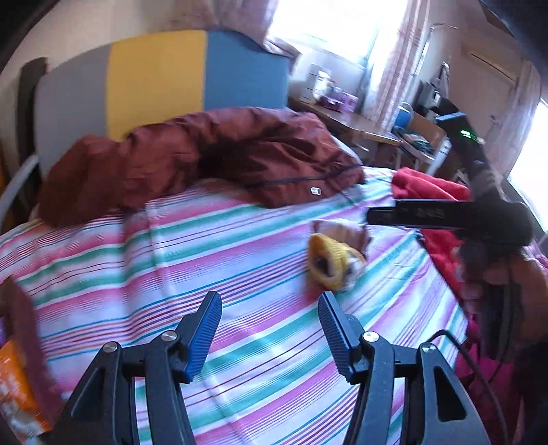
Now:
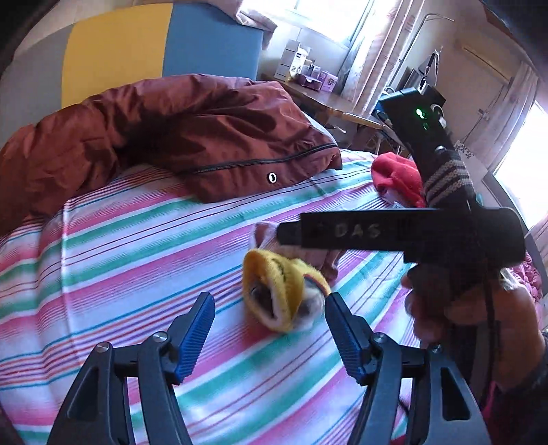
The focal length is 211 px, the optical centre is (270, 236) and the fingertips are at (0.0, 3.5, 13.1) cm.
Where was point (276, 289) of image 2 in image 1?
[331, 257]
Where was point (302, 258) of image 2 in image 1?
[346, 242]
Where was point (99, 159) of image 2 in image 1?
[182, 169]
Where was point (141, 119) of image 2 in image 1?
[218, 142]
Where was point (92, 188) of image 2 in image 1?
[173, 192]
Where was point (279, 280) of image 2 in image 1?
[333, 252]
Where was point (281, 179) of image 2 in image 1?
[321, 192]
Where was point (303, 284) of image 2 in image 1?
[348, 254]
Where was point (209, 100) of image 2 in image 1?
[266, 130]
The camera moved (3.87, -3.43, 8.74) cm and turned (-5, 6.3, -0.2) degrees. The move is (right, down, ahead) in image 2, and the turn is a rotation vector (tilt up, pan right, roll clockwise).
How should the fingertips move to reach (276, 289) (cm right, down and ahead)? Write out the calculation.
Match in image 1: (331, 257)
Lens distortion: small
With the camera's turn undone = (331, 257) rotated by (5, -6.3, 0.2) degrees = (306, 238)
Parallax in y = 238 - 289 = -51 px
Pixels from centre = 238 - 236 = 2 px
Depth = (focal length * move down - pixels from centre * move ahead) / parallax = (211 * (-3.43) - 2 * 8.74) / (-51) = (-723.73 - 17.48) / (-51) = -741.21 / (-51) = 14.5 cm
Right of the camera = (x - centre x) * depth / focal length = (276 - 270) * 14.5 / 211 = 0.4 cm
Down from the camera = (y - centre y) * depth / focal length = (289 - 236) * 14.5 / 211 = 3.6 cm
Offset = (right, down, depth) - fingertips = (0.4, 3.6, 14.5) - (0.0, 3.5, 13.1) = (0.4, 0.1, 1.4) cm
Would the fingertips close on that exact spot? maybe
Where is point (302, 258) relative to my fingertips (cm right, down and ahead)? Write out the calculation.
Match in image 1: (346, 242)
Lens distortion: small
With the camera's turn undone = (346, 242) rotated by (5, -6.3, 0.2) degrees = (321, 224)
Parallax in y = 224 - 258 = -34 px
Pixels from centre = 224 - 236 = -12 px
Depth = (focal length * move down - pixels from centre * move ahead) / parallax = (211 * (-3.43) - (-12) * 8.74) / (-34) = (-723.73 - (-104.88)) / (-34) = -618.85 / (-34) = 18.2 cm
Right of the camera = (x - centre x) * depth / focal length = (302 - 270) * 18.2 / 211 = 2.8 cm
Down from the camera = (y - centre y) * depth / focal length = (258 - 236) * 18.2 / 211 = 1.9 cm
Offset = (right, down, depth) - fingertips = (2.8, 1.9, 18.2) - (0.0, 3.5, 13.1) = (2.8, -1.6, 5.1) cm
Would the fingertips close on that exact spot? no
